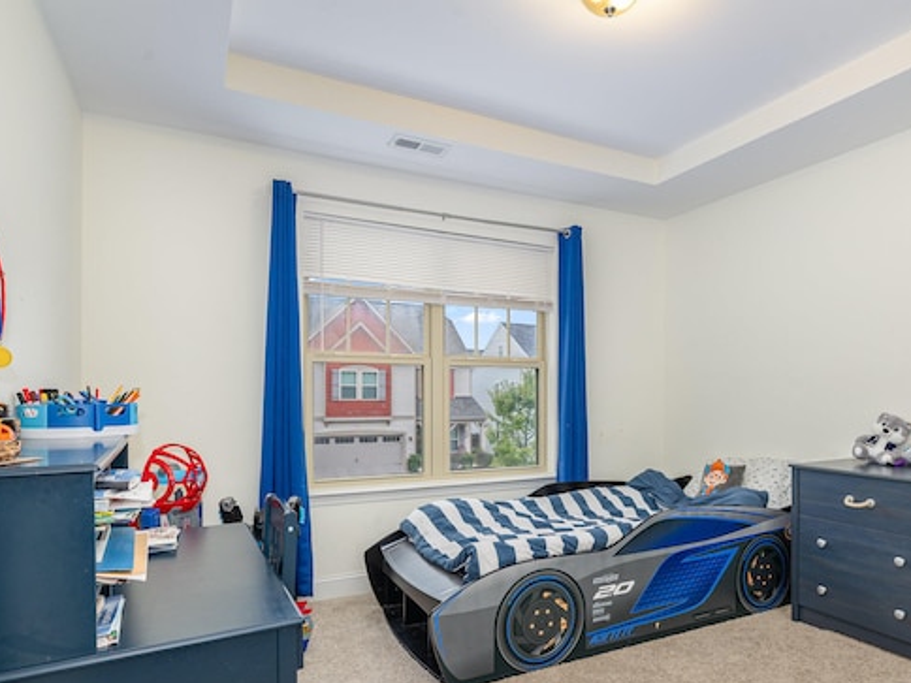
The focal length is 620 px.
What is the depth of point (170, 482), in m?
2.59
